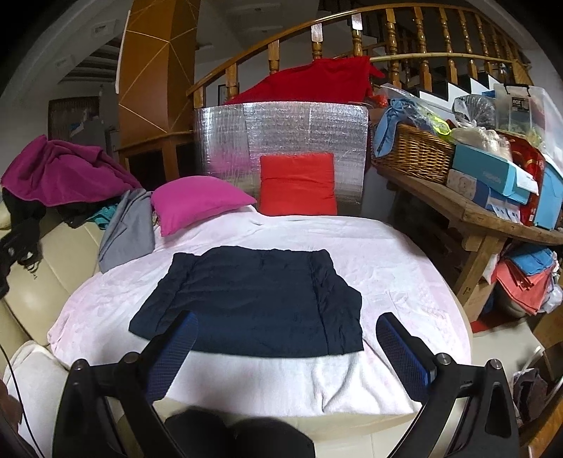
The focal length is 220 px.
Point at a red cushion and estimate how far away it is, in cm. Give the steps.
Position in the image: (298, 185)
Endpoints: (260, 184), (334, 184)
Size in the image = 334 - 260 = 74 px
Actual size ≈ 39.0 cm
Depth = focal length * actual size / size in the image = 220 * 39.0 / 74 = 115.9 cm
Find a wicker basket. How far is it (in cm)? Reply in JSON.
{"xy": [421, 155], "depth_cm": 69.0}
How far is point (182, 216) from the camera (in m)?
0.73
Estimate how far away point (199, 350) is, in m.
0.37
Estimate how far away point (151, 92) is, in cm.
75.8
